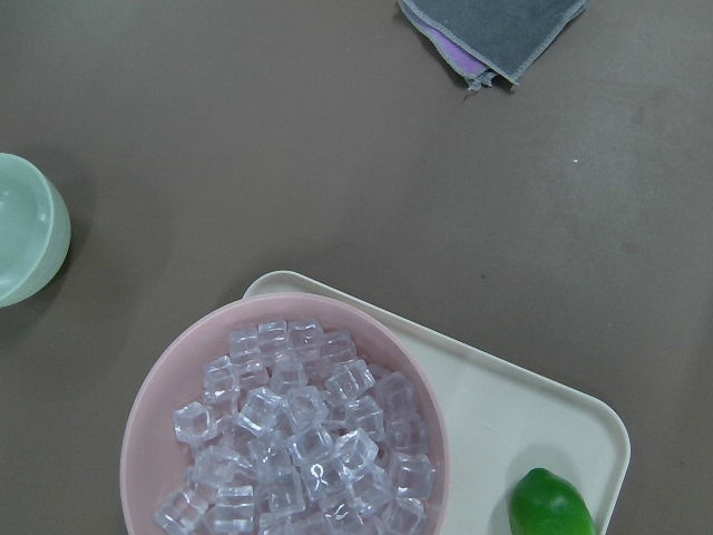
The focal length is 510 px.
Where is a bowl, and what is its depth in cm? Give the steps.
Location: (36, 233)
Endpoints: (35, 167), (35, 292)
Span in pixels = 292 - 167 = 125 px
Actual span ≈ 10.2 cm
Depth = focal length * actual span / span in pixels = 510 * 10.2 / 125 = 41.6 cm
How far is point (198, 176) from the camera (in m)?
0.463
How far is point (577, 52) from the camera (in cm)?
43.7
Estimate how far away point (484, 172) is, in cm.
42.6
